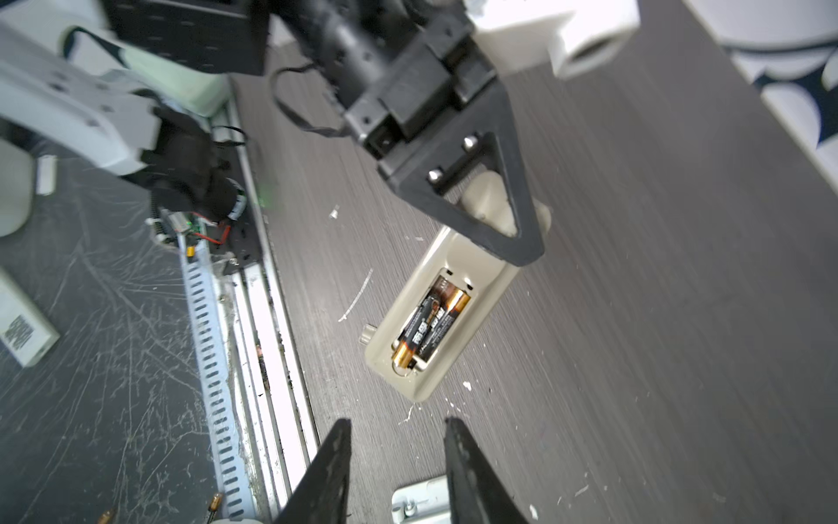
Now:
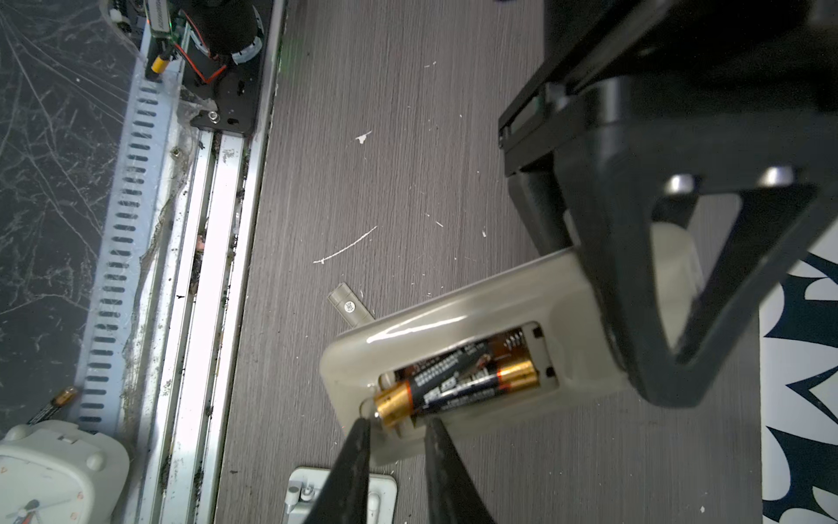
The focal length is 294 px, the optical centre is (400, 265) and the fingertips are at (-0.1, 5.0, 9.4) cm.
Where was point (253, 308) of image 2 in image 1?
[311, 378]
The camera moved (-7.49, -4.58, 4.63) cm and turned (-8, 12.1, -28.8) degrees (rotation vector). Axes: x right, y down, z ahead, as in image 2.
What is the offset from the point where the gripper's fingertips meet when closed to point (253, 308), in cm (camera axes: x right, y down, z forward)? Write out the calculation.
In image 1: (311, 378)
Lens distortion: small, but non-square pixels can throw off triangulation
Estimated depth ≈ 30.4 cm
Right of the camera ≈ -15.1 cm
Down from the camera ≈ 4.2 cm
From the fingertips = (right, down, depth) − fingertips = (-15.1, 4.2, 30.4) − (-0.1, 5.0, 9.4) = (-15.0, -0.8, 21.0) cm
Would the fingertips close on that exact spot? no
